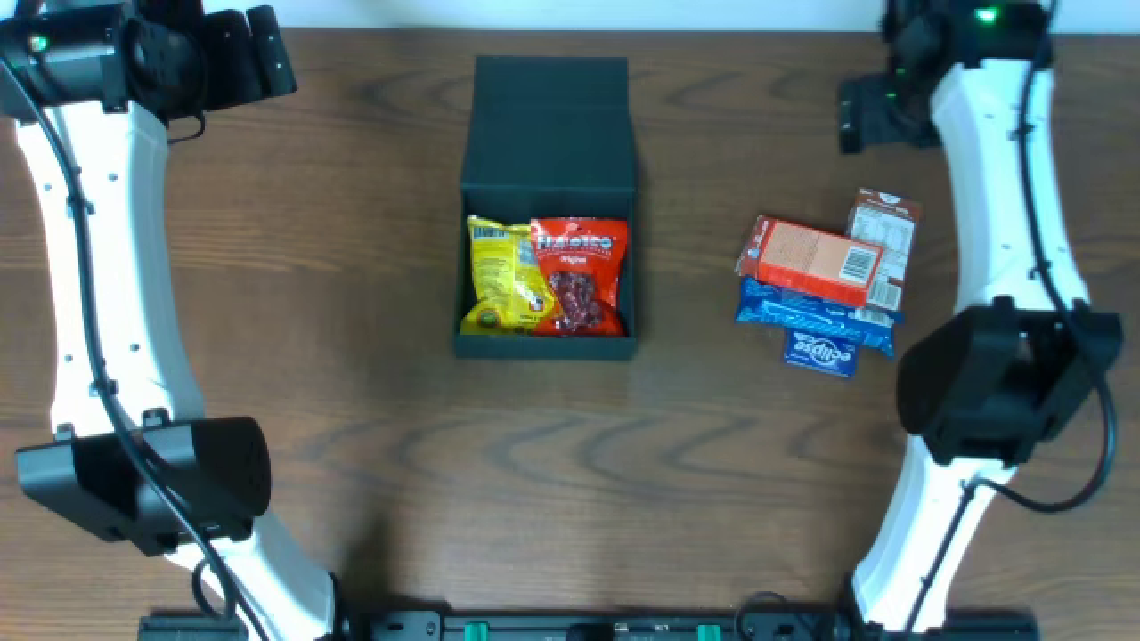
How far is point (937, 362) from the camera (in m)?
0.53
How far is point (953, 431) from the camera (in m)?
0.54
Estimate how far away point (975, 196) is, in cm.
53.4
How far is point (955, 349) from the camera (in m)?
0.50
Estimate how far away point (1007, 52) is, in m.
0.55
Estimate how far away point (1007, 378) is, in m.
0.53
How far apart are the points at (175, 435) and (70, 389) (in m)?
0.06
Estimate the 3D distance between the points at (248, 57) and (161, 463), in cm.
33.5
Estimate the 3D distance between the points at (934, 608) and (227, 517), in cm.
53.5
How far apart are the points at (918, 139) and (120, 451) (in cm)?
67.7
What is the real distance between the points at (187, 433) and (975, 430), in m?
0.48
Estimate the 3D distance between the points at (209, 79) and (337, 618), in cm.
44.3
